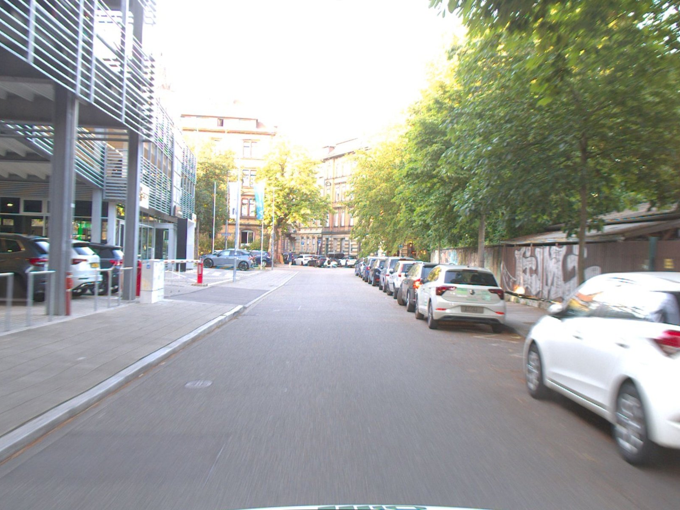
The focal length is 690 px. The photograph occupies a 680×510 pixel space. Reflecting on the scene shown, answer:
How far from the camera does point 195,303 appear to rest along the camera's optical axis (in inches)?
729

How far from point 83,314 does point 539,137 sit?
37.1 ft

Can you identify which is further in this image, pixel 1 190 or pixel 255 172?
pixel 255 172

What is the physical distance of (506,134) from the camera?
1438 centimetres

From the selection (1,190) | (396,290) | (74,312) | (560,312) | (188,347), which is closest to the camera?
(560,312)

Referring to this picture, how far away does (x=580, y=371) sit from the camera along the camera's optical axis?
6693 mm

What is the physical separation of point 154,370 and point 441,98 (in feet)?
58.4

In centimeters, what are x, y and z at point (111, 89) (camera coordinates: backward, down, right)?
(-1612, -372, -537)

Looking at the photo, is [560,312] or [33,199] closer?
[560,312]

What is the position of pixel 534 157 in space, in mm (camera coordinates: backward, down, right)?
(-14901, -2021, 4228)

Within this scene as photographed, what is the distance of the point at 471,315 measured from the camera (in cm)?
1531

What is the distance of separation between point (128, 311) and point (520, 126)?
31.5 feet

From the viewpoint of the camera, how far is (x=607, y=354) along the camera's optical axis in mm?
6043

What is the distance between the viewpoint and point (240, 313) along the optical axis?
18.5 meters

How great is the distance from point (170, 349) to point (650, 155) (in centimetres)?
1158

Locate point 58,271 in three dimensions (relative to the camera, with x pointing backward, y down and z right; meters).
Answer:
(-13.92, 0.32, -5.73)

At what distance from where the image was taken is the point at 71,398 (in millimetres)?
6673

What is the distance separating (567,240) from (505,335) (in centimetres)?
780

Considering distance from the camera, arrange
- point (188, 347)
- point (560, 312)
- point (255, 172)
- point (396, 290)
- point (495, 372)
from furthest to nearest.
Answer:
point (255, 172) > point (396, 290) > point (188, 347) > point (495, 372) > point (560, 312)

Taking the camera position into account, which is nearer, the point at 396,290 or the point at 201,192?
the point at 396,290

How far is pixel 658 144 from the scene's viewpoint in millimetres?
14865

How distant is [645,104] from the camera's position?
15611 millimetres

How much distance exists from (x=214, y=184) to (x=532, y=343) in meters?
56.2
